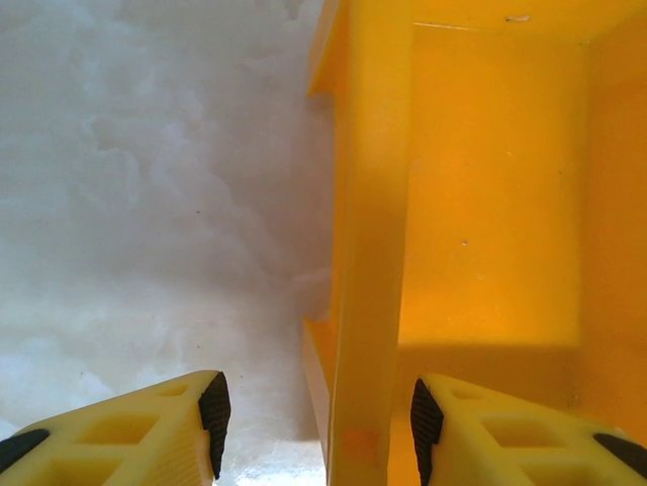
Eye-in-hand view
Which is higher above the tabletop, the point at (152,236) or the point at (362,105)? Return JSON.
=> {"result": "point at (362,105)"}
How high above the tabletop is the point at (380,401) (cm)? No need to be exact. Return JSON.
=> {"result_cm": 7}
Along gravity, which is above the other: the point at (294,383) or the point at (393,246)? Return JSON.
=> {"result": "point at (393,246)"}
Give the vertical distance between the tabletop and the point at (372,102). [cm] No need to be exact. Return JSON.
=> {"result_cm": 7}
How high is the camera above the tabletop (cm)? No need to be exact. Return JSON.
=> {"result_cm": 14}
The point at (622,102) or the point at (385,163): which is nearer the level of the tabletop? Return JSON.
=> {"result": "point at (622,102)"}
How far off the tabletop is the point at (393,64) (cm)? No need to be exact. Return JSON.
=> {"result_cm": 7}
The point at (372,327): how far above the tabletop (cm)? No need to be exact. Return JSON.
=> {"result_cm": 7}
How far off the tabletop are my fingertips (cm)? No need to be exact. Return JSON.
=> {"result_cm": 5}
